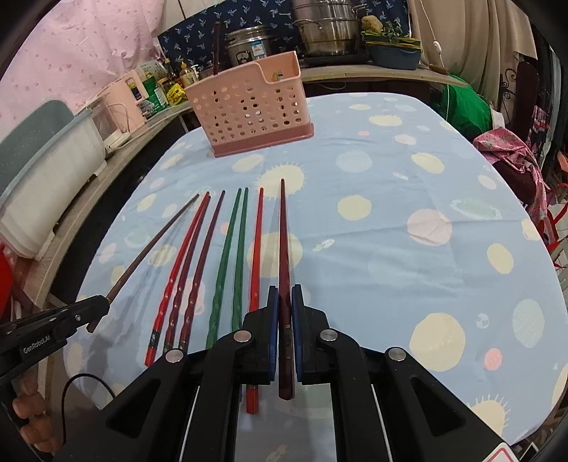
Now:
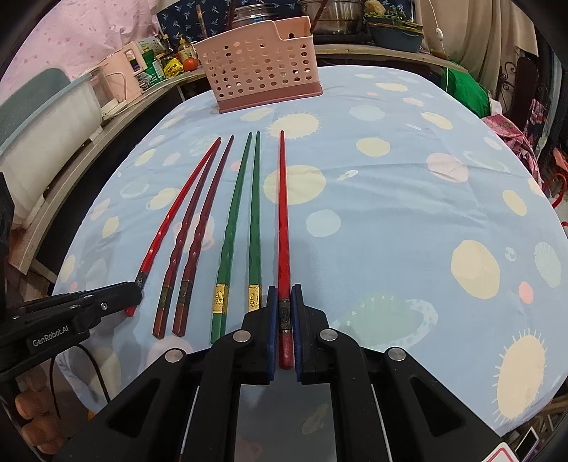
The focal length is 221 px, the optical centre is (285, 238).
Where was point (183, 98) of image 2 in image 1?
[185, 129]
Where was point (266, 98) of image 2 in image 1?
[258, 142]
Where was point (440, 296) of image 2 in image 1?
hidden
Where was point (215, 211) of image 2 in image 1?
[205, 278]
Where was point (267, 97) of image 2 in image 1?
[259, 141]
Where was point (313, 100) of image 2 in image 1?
[302, 146]
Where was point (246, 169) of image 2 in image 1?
[233, 233]
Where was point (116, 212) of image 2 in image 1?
[122, 260]
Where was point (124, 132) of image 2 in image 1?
[129, 164]
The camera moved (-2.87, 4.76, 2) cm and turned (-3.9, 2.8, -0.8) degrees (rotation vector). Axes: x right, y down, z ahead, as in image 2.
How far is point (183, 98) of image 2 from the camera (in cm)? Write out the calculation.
Same point in image 1: (185, 129)
Lens distortion: too large to triangulate
Depth ≈ 65.0 cm
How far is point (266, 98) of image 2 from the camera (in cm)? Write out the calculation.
Same point in image 1: (258, 142)
Lens distortion: too large to triangulate
Depth ≈ 31.1 cm
